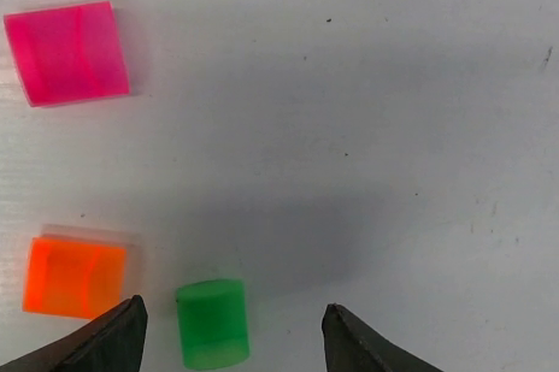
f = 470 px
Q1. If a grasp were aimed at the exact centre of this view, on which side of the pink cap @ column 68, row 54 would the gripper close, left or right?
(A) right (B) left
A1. (A) right

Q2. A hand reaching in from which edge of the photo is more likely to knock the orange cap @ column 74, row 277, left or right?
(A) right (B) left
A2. (B) left

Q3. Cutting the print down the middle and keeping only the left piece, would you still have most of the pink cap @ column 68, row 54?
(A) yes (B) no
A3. (A) yes

